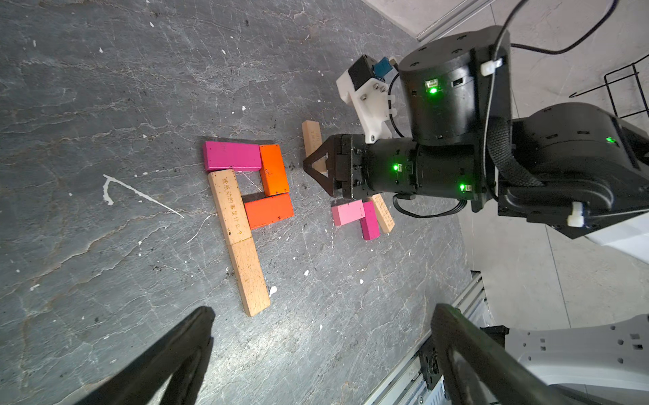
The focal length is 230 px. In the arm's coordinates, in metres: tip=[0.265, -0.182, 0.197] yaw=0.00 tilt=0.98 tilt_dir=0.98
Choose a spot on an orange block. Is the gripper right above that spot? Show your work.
Orange block: at (269, 210)
Spot straight below the gripper: (210, 290)
Error right in the picture ≈ 0.050 m
Error up in the picture ≈ 0.082 m
Picture right, in the arm's axes = (cos(yaw), sin(yaw)) = (cos(0.00), sin(0.00)) = (1.000, 0.000)
Picture up, in the arm's axes = (-sin(yaw), cos(yaw)) = (0.000, 1.000)
Move = error right × picture right + error up × picture up = 0.050 × (1.000, 0.000) + 0.082 × (0.000, 1.000) = (0.050, 0.082) m
Target = tip + move = (0.265, -0.182) + (0.050, 0.082) = (0.315, -0.100) m
Distance to move = √(0.050² + 0.082²) = 0.096 m
Lined up (within 0.02 m)? 0.096 ≥ 0.02, so no
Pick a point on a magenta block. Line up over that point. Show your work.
Magenta block: at (224, 155)
Spot straight below the gripper: (210, 290)
Error right in the picture ≈ -0.008 m (as if seen from straight overhead; perspective puts the point's pixel right of the landing spot)
Error up in the picture ≈ 0.131 m
Picture right, in the arm's axes = (cos(yaw), sin(yaw)) = (cos(0.00), sin(0.00)) = (1.000, 0.000)
Picture up, in the arm's axes = (-sin(yaw), cos(yaw)) = (0.000, 1.000)
Move = error right × picture right + error up × picture up = -0.008 × (1.000, 0.000) + 0.131 × (0.000, 1.000) = (-0.008, 0.131) m
Target = tip + move = (0.265, -0.182) + (-0.008, 0.131) = (0.257, -0.051) m
Distance to move = √((-0.008)² + 0.131²) = 0.131 m
Already lined up (within 0.02 m)? 0.131 ≥ 0.02, so no
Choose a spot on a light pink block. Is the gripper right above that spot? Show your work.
Light pink block: at (348, 213)
Spot straight below the gripper: (210, 290)
Error right in the picture ≈ 0.185 m
Error up in the picture ≈ 0.096 m
Picture right, in the arm's axes = (cos(yaw), sin(yaw)) = (cos(0.00), sin(0.00)) = (1.000, 0.000)
Picture up, in the arm's axes = (-sin(yaw), cos(yaw)) = (0.000, 1.000)
Move = error right × picture right + error up × picture up = 0.185 × (1.000, 0.000) + 0.096 × (0.000, 1.000) = (0.185, 0.096) m
Target = tip + move = (0.265, -0.182) + (0.185, 0.096) = (0.450, -0.086) m
Distance to move = √(0.185² + 0.096²) = 0.208 m
Lined up (within 0.02 m)? 0.208 ≥ 0.02, so no
